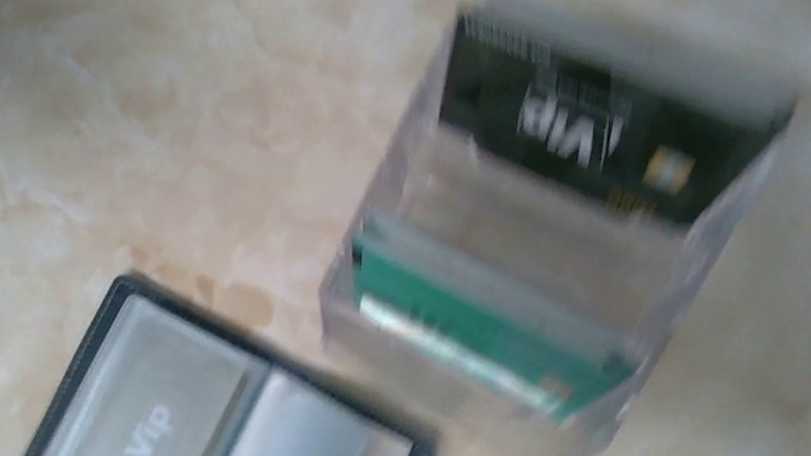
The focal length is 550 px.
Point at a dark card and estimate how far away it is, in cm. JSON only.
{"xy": [602, 113], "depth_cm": 16.1}
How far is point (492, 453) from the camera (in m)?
0.212
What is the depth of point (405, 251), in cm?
17.2
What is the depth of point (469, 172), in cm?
23.0
